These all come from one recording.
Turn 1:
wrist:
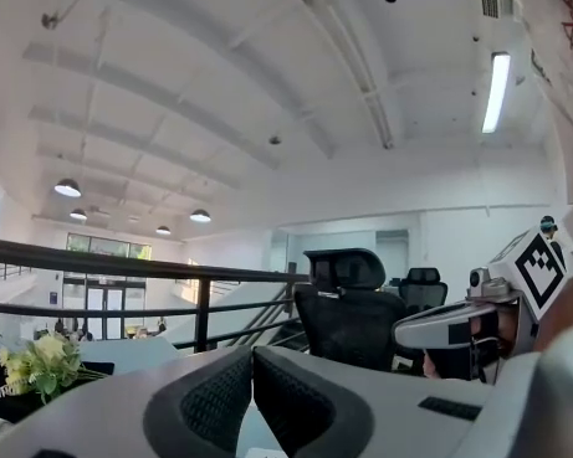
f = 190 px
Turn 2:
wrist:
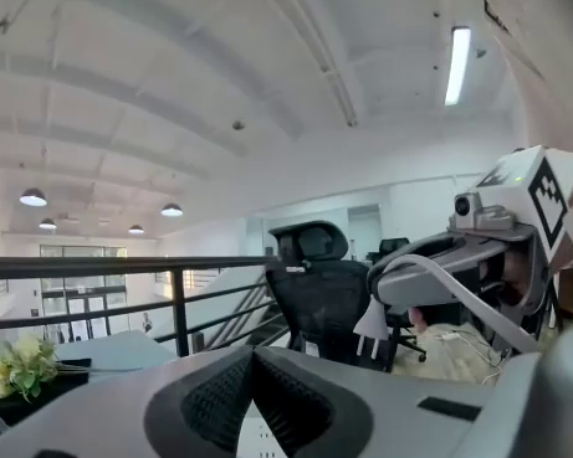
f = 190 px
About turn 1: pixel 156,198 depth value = 5.56 m
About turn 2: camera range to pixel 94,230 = 4.15 m
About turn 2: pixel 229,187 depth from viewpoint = 4.94 m
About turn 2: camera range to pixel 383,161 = 3.29 m
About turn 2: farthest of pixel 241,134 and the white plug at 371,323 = Pixel 241,134
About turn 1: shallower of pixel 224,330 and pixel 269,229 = Pixel 224,330
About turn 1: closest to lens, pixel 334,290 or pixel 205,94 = Pixel 334,290
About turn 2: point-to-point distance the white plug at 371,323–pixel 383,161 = 3.82 m
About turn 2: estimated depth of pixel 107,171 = 3.68 m
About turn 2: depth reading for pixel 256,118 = 3.58 m
